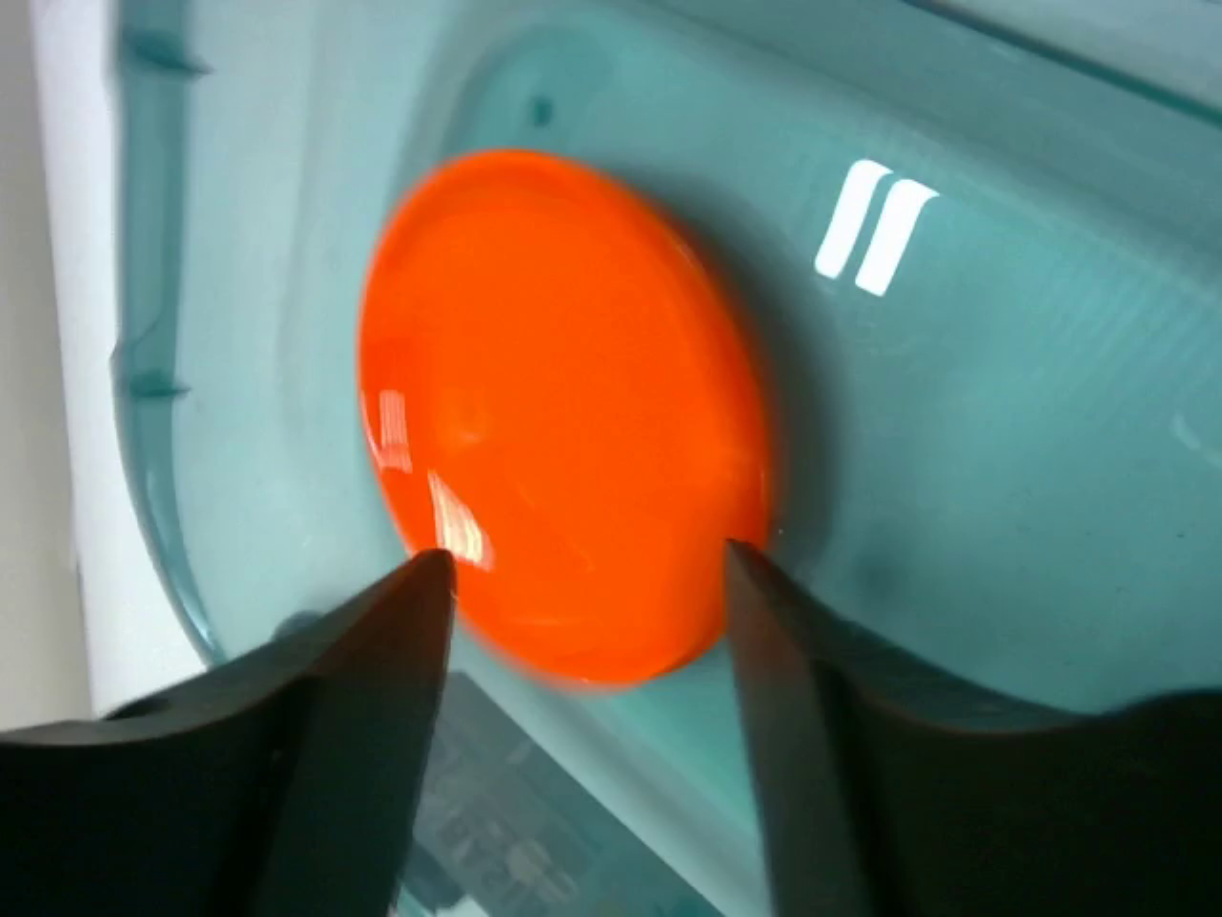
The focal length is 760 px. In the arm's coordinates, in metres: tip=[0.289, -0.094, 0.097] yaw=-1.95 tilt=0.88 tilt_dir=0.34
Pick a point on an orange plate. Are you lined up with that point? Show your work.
Orange plate: pixel (564, 409)
Going straight down, the gripper lands at: (701, 508)
Gap right in the picture ≈ -0.041 m
Gap up in the picture ≈ 0.020 m
Picture right, in the arm's axes = (cos(yaw), sin(yaw)) = (cos(-1.95), sin(-1.95)) = (-0.370, -0.929)
Picture up, in the arm's axes = (-sin(yaw), cos(yaw)) = (0.929, -0.370)
Move = gap right × picture right + gap up × picture up = -0.041 × (-0.370, -0.929) + 0.020 × (0.929, -0.370) = (0.034, 0.031) m
Target = tip + move = (0.289, -0.094) + (0.034, 0.031) = (0.323, -0.063) m
Length of the move = √(0.034² + 0.031²) = 0.046 m
Lined up (within 0.02 m)? 0.046 ≥ 0.02, so no
